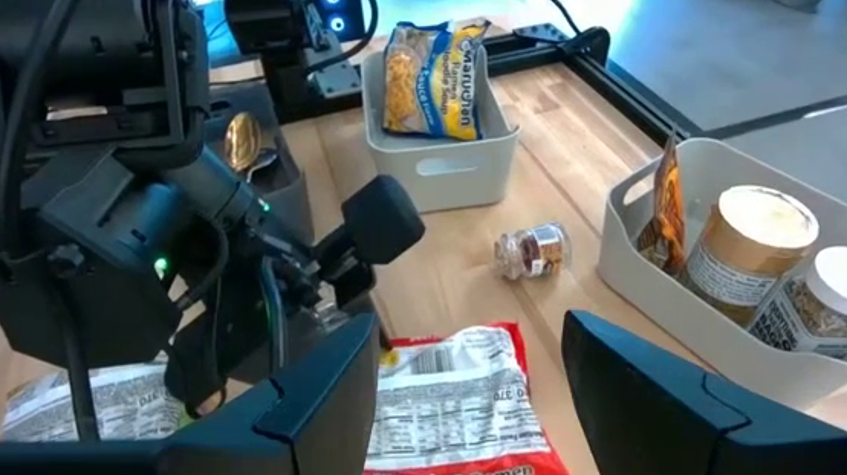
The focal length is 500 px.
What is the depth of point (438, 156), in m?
0.447
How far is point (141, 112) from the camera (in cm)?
20.6
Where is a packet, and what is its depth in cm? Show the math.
Pixel: (431, 54)
Edges: (430, 134), (438, 24)
Size in the image = √((438 - 430)² + (134 - 24)²) = 110 px
Real size ≈ 11.5 cm
Distance = focal length · real size / size in the image = 500 · 11.5 / 110 = 52.3 cm
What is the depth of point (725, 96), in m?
2.144
